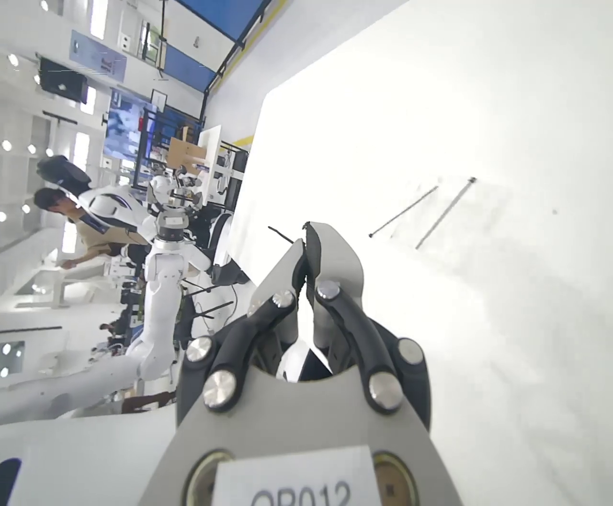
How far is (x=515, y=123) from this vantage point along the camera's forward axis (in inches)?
8.45

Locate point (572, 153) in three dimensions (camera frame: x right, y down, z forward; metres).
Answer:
(0.213, -0.071, 0.180)

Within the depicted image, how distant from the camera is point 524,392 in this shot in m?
0.177

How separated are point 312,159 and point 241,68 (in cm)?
371.1

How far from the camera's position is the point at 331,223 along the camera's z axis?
1.359ft

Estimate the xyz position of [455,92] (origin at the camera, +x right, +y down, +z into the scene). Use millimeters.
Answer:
(165, -179, 264)

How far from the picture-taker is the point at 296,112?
1.835 feet

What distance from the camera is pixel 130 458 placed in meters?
0.329

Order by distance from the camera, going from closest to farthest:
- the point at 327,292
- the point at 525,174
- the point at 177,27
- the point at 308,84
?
1. the point at 327,292
2. the point at 525,174
3. the point at 308,84
4. the point at 177,27

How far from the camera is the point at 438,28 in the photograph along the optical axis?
0.943 feet

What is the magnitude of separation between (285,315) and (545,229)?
0.772 ft

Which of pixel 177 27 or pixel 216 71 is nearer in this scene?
pixel 177 27

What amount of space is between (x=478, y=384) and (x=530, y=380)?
0.133 ft

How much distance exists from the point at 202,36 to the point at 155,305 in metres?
4.236

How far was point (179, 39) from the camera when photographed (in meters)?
3.146

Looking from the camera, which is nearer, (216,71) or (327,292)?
(327,292)

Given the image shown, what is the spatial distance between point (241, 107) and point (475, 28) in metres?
3.517

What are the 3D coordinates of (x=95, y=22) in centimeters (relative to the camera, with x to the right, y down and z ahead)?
(-334.8, -316.5, 307.9)

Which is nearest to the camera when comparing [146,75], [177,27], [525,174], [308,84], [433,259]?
[525,174]

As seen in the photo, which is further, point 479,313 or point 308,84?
point 308,84

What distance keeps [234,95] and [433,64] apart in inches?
153.68

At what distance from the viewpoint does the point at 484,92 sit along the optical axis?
0.240 m

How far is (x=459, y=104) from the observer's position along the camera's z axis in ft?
0.848
